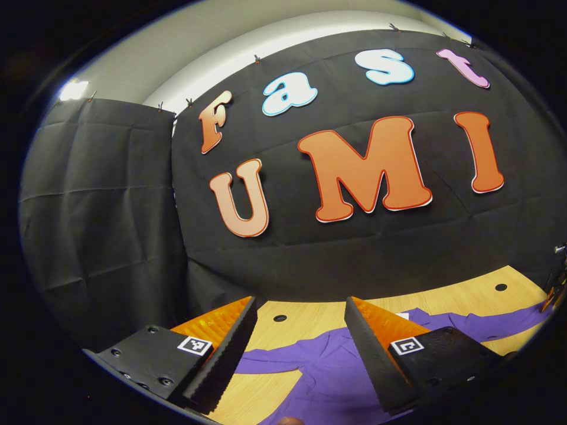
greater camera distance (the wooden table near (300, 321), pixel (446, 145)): the wooden table near (300, 321)
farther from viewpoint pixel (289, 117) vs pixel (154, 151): pixel (154, 151)
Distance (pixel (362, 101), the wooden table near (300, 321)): 919mm
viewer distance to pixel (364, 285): 617mm
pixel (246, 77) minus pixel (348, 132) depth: 173mm
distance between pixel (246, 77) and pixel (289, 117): 422mm
